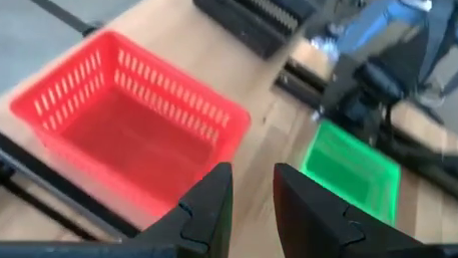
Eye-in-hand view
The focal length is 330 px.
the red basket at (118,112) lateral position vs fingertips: left 12cm
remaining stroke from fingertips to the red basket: 20cm
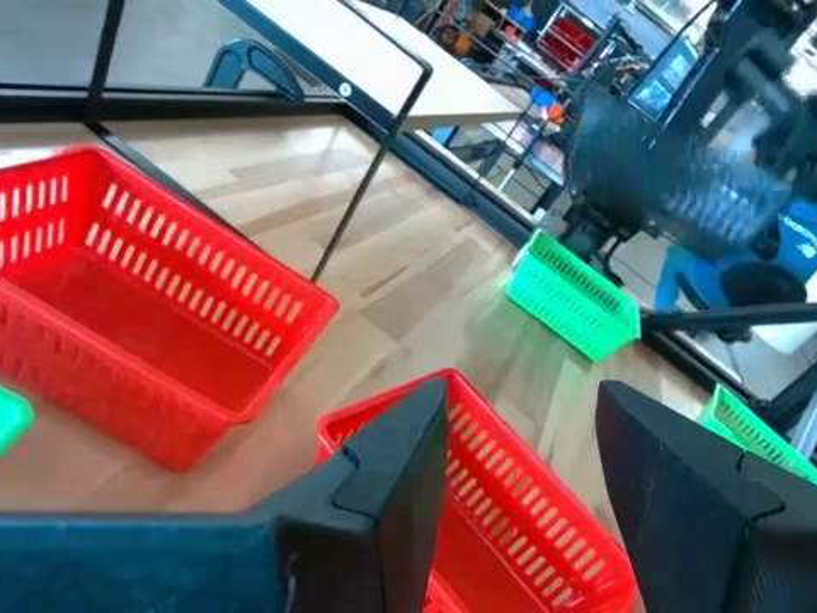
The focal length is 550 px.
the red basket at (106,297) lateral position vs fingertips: left 21cm
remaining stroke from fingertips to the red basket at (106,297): 18cm
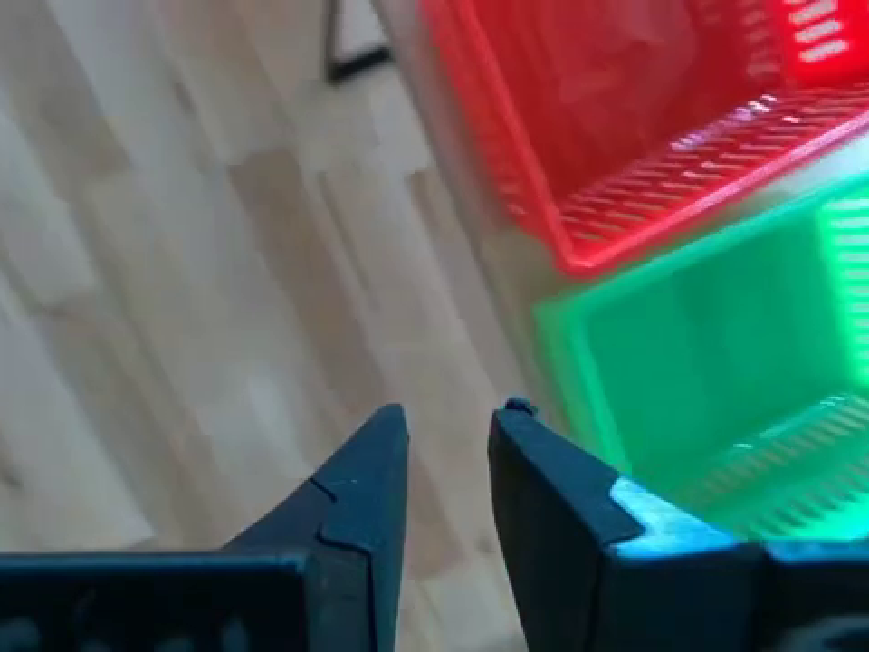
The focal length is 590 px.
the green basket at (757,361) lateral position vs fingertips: right 14cm
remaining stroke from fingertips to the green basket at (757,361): 13cm
